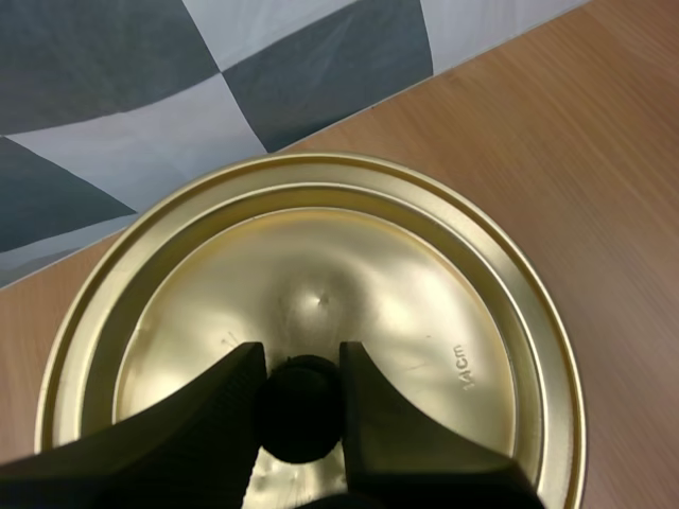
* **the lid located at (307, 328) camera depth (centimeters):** 14
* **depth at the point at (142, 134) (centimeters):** 30
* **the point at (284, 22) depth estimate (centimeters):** 28
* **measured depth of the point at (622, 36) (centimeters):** 33
